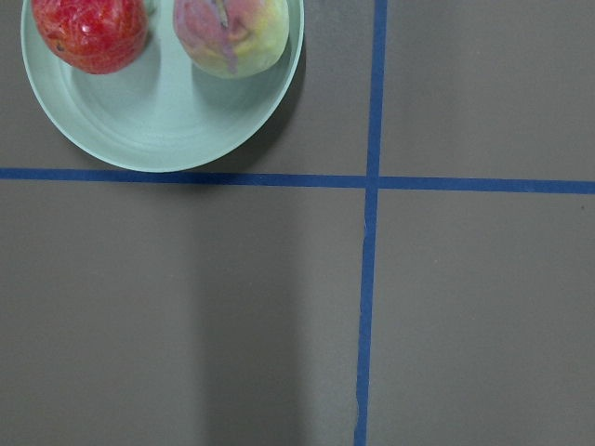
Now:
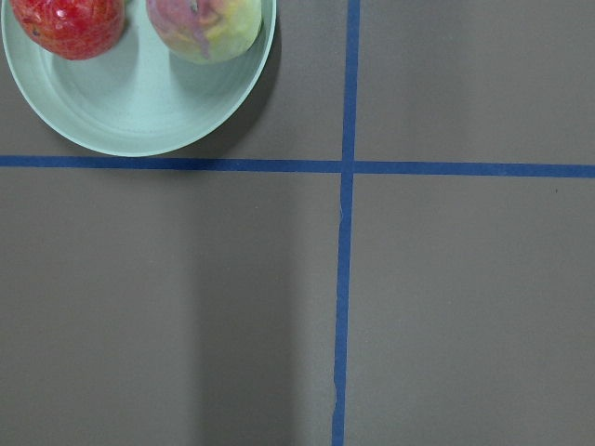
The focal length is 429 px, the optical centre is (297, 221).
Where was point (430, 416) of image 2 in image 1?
[454, 432]
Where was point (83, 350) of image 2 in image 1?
[103, 365]
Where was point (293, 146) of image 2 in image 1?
[317, 161]
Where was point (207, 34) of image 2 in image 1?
[236, 50]
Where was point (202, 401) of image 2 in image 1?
[223, 417]
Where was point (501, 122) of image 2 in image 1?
[528, 138]
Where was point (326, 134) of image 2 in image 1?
[351, 149]
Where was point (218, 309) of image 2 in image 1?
[241, 325]
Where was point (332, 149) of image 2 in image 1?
[356, 164]
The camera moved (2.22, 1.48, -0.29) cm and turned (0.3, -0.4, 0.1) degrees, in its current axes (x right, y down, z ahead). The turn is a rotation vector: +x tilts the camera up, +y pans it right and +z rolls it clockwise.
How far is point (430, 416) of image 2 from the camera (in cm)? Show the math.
Match in image 1: (454, 432)
Lens distortion: small
Corrected for the turn = (454, 432) rotated by (-0.3, 0.4, -0.1) degrees = (458, 435)
Parallax in x = 458 − 430 = 28 px
Pixels from centre = 458 − 297 = 161 px
Depth = (focal length × move right − pixels from centre × move ahead) / parallax = (429 × 2.22 − 161 × (-0.29)) / 28 = (952.38 − (-46.69)) / 28 = 999.07 / 28 = 35.7 cm
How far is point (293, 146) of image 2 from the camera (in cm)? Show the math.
Match in image 1: (317, 161)
Lens distortion: small
Corrected for the turn = (317, 161) rotated by (-0.3, 0.4, -0.1) degrees = (320, 163)
Parallax in x = 320 − 293 = 27 px
Pixels from centre = 320 − 297 = 23 px
Depth = (focal length × move right − pixels from centre × move ahead) / parallax = (429 × 2.22 − 23 × (-0.29)) / 27 = (952.38 − (-6.67)) / 27 = 959.05 / 27 = 35.5 cm
